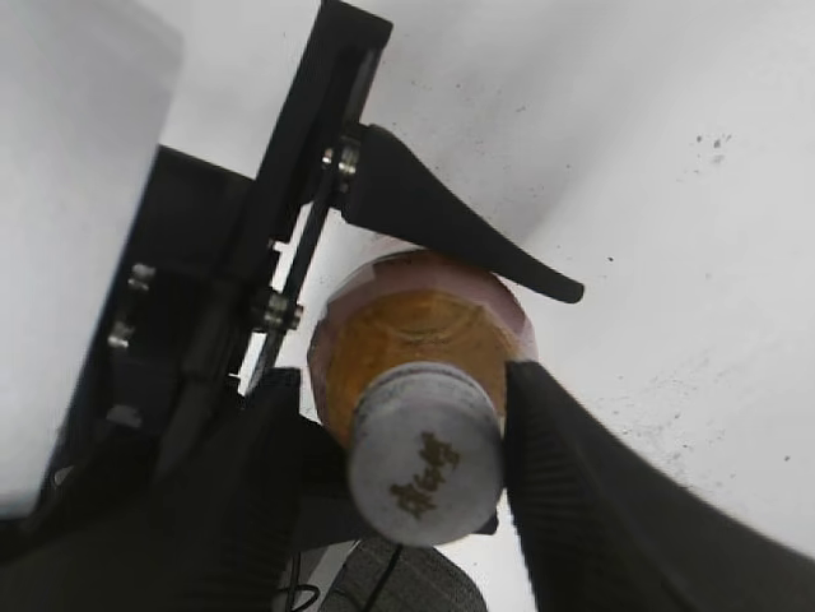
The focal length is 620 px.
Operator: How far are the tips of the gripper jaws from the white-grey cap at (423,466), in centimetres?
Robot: around 1.3 cm
